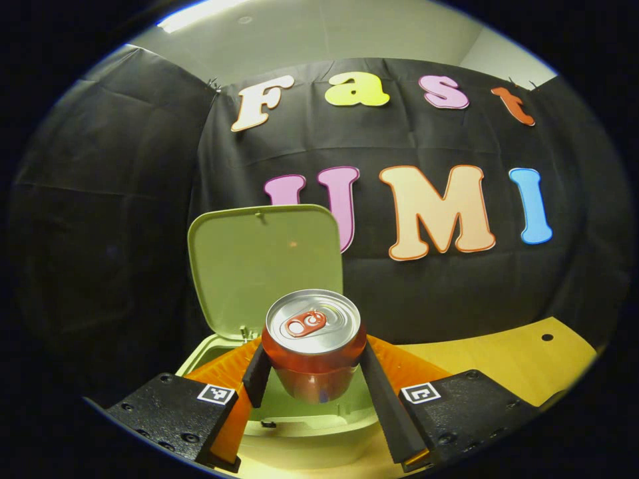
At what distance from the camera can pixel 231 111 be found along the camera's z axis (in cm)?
69.8

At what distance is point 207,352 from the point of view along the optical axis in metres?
0.213

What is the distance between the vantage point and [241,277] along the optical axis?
0.252 metres

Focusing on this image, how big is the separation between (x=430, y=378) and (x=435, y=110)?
32.03 inches

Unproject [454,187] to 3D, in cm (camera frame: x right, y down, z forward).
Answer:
(39.3, -17.3, 51.5)

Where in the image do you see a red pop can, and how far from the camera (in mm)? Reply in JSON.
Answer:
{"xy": [313, 345], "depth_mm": 96}

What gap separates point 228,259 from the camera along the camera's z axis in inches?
9.65

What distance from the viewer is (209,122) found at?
707mm

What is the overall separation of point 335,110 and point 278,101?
0.240m

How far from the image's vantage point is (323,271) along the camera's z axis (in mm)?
271

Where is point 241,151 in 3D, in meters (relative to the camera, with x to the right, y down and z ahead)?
(-0.288, -0.371, 0.687)

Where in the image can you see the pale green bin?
(291, 426)

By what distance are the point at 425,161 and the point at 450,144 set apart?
0.420ft

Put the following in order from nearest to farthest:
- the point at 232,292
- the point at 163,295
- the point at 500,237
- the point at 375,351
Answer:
1. the point at 375,351
2. the point at 232,292
3. the point at 500,237
4. the point at 163,295

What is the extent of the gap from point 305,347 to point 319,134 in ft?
2.260

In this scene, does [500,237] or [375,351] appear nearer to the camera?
[375,351]

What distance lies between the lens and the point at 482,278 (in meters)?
0.507

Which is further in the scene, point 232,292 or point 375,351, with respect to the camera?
point 232,292

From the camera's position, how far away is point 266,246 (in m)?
0.254
